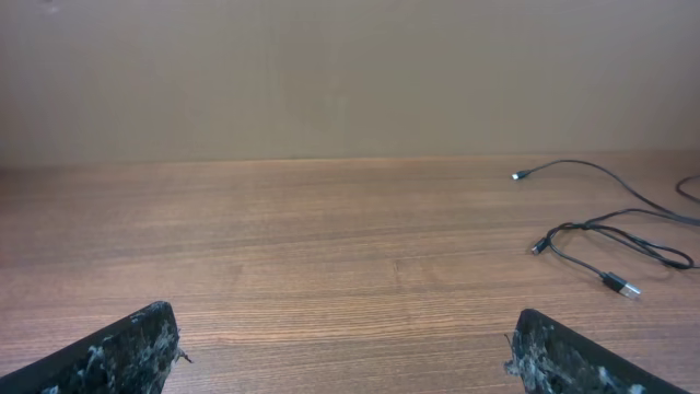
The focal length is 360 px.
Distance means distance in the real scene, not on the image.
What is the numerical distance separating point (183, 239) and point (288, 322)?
0.187 metres

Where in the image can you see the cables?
(618, 286)

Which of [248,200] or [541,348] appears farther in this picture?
[248,200]

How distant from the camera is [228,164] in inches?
23.56

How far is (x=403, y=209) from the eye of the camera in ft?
1.555

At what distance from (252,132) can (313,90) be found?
0.126 m

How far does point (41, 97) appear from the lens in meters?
0.542

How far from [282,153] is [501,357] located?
0.458 meters

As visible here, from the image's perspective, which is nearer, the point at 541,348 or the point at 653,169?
the point at 541,348

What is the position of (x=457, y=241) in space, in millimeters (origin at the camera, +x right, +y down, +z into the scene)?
(125, 50, 414)

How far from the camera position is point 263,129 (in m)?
0.591

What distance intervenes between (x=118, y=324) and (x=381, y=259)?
32.2 centimetres

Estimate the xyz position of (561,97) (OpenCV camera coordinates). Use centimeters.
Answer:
(35.9, -17.0, 59.9)

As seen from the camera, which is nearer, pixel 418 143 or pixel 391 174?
pixel 391 174

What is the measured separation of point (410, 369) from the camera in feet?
0.892

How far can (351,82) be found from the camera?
0.564 meters

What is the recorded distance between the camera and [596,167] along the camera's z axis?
0.591m

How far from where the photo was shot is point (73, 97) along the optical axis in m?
0.545
